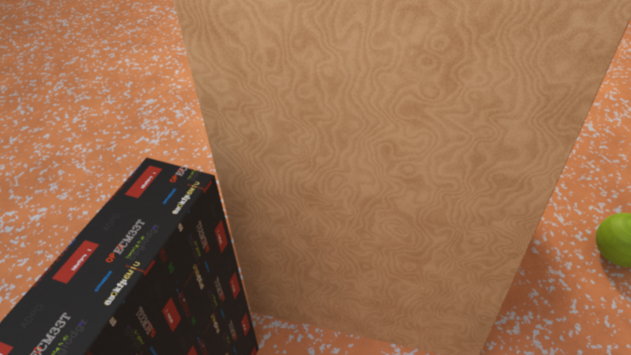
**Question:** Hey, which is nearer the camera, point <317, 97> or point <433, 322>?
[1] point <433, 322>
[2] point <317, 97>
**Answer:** [2] point <317, 97>

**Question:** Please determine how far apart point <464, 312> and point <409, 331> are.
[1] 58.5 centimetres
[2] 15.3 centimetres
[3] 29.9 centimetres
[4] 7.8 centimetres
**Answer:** [4] 7.8 centimetres

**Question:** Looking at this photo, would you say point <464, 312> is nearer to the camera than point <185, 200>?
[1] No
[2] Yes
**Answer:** [1] No

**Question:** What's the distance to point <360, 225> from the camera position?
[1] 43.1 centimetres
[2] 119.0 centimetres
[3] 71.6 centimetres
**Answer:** [1] 43.1 centimetres

